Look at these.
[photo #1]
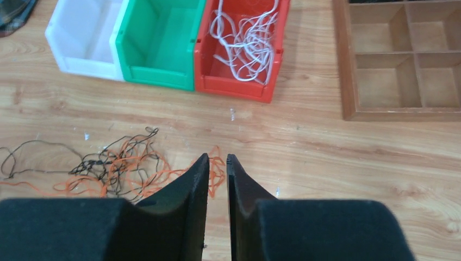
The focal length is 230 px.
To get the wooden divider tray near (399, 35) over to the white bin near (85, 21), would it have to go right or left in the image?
left

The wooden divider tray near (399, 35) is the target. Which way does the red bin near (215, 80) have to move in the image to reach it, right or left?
right

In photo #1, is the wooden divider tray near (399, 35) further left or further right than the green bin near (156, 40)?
right

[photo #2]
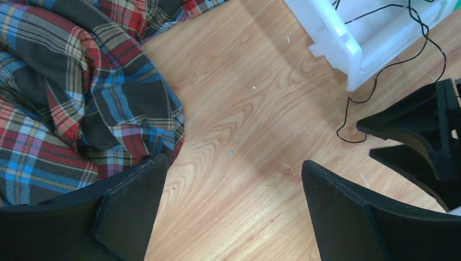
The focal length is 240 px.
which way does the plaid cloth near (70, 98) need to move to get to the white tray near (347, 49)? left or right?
right

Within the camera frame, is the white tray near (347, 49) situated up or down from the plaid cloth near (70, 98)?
up

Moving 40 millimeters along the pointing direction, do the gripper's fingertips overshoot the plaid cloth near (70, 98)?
no

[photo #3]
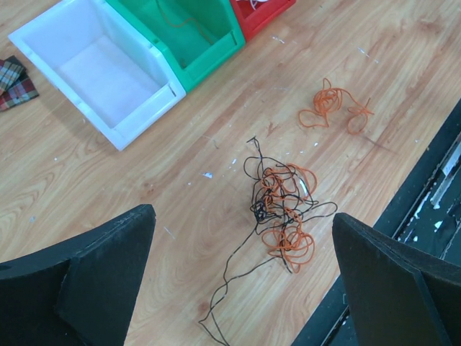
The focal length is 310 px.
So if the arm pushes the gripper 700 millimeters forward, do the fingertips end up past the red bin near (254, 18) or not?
yes

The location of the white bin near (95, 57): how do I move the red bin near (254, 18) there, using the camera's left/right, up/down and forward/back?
237 millimeters to the left, 56 millimeters down, 2 millimeters forward

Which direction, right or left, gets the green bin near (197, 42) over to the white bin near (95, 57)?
left

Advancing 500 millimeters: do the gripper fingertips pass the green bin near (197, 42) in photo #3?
yes

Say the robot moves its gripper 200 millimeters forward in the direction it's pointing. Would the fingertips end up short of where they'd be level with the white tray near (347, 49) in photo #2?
no

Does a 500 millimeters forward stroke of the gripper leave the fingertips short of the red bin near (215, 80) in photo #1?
no

